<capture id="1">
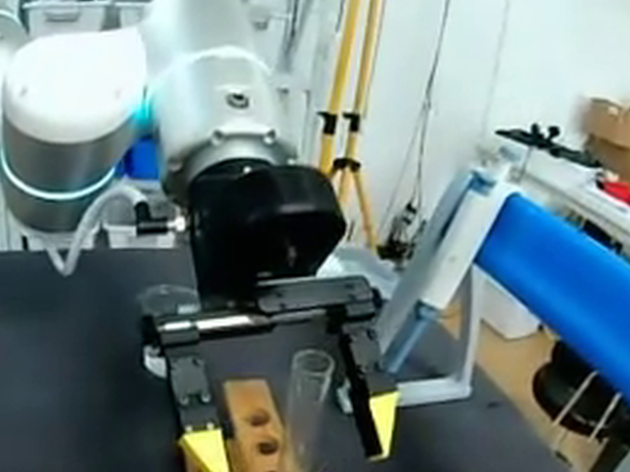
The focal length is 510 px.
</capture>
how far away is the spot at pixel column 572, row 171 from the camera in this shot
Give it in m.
Approximately 2.10 m

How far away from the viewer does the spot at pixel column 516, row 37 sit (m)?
Approximately 2.73 m

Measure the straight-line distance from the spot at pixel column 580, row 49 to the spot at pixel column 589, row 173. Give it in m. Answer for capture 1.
Approximately 1.34 m

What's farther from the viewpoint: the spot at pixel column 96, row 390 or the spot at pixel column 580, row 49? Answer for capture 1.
The spot at pixel column 580, row 49

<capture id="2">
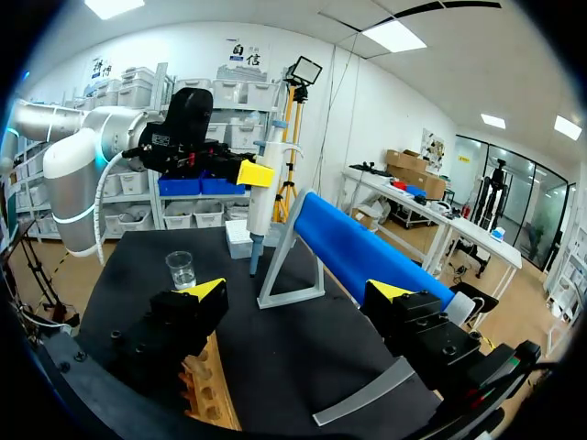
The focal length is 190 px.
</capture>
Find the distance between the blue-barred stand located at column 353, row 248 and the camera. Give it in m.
Approximately 0.21 m

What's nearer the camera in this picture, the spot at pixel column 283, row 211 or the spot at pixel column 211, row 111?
The spot at pixel column 211, row 111

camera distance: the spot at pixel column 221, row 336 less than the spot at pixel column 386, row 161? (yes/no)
Yes

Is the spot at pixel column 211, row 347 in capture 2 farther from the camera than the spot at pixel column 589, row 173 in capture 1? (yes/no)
No

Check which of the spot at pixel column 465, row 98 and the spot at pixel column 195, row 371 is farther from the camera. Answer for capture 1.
The spot at pixel column 465, row 98

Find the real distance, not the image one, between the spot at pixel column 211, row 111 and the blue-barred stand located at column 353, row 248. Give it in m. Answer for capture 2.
Approximately 0.26 m

